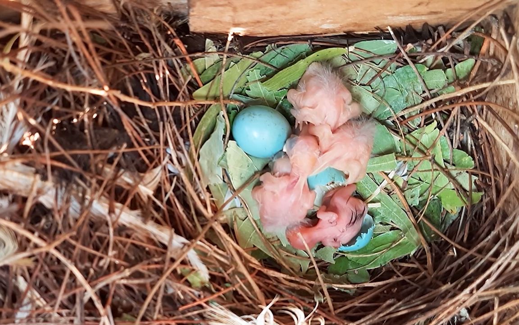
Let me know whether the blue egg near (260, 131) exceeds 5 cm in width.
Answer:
No
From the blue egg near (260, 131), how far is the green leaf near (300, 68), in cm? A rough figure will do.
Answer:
Approx. 4 cm
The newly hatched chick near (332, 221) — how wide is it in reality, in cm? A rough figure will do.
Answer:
Approx. 2 cm
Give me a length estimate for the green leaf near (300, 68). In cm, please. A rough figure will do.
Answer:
Approx. 4 cm
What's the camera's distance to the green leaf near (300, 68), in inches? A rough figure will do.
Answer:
Approx. 13 in
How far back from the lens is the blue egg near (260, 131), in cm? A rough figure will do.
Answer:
Approx. 32 cm
